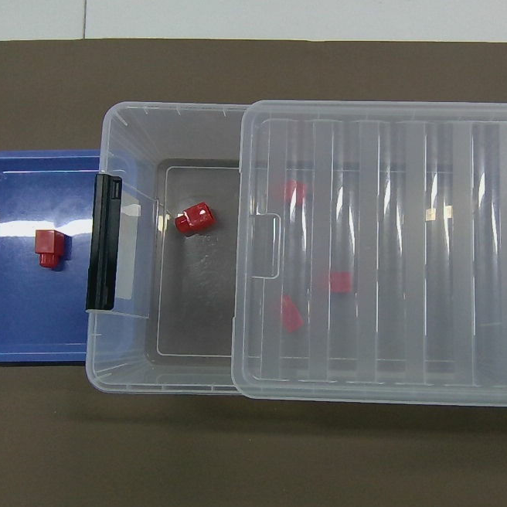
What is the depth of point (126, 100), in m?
0.888
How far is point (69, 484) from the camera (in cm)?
81.1
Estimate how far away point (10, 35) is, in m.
0.909
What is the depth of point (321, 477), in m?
0.818
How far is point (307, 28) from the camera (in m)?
0.907
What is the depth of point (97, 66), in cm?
89.1
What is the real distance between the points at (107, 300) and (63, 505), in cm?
36.1
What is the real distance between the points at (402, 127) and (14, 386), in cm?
70.8
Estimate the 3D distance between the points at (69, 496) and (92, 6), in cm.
80.4
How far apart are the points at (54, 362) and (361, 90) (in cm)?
66.3
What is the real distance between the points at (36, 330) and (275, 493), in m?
0.455
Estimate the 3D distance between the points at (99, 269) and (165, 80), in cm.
37.9
